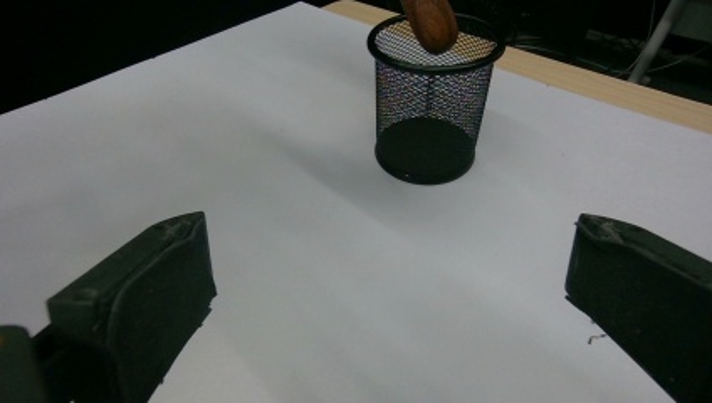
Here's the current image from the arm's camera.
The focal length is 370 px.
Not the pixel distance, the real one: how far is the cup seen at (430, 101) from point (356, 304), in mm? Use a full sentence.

distance from the cup seen at (430, 101) to point (356, 304) is roughly 134mm

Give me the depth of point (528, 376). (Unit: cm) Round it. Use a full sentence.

Point (528, 376) has a depth from the camera of 19cm.

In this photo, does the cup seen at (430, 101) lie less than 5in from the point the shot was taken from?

no

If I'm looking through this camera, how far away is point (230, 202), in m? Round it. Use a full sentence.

The distance from the camera to point (230, 202) is 0.28m.

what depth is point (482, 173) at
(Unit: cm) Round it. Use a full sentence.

Measured from the camera, point (482, 173) is 29cm away.

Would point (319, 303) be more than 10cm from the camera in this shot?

yes

